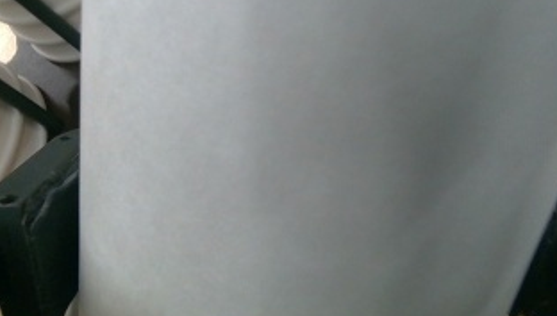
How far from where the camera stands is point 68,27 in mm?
154

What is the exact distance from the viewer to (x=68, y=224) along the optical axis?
0.070 metres

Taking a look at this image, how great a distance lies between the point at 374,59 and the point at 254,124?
15mm

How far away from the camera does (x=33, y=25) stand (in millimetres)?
155

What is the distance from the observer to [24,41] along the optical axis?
194 mm

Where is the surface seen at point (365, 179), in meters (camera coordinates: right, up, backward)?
(0.010, -0.003, -0.049)

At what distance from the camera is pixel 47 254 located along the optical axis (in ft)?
0.217

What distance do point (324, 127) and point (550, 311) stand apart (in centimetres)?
5.8

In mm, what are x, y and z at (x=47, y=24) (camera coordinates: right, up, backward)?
(-93, 54, -146)

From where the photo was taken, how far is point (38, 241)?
64 millimetres

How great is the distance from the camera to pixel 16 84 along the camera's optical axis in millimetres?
159

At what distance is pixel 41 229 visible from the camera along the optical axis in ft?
0.211

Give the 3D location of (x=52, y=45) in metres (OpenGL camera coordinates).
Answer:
(-0.104, 0.052, -0.170)

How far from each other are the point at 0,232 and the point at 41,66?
0.508 ft

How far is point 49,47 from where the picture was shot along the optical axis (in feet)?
0.561

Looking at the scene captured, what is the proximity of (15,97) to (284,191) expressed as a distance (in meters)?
0.145
